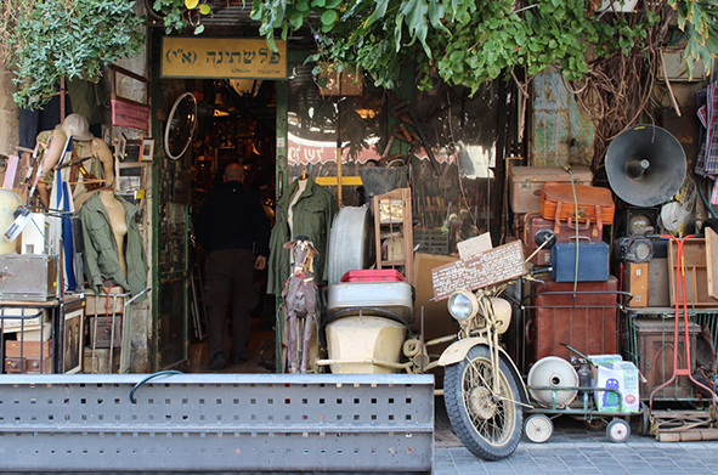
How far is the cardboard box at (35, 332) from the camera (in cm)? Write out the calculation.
Endpoints: (22, 333), (51, 332)
Actual size ≈ 25.4 cm
Size in pixels = √((51 - 22)² + (333 - 332)²) = 29 px
Focal length ≈ 670 px
Distance from the camera = focal length × actual size / size in pixels = 670 × 25.4 / 29 = 586.8 cm
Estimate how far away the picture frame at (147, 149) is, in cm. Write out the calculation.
Endpoints: (147, 138), (145, 161)
Actual size ≈ 25.3 cm
Size in pixels = √((147 - 145)² + (161 - 138)²) = 23 px
Distance from the camera = focal length × actual size / size in pixels = 670 × 25.3 / 23 = 737.0 cm
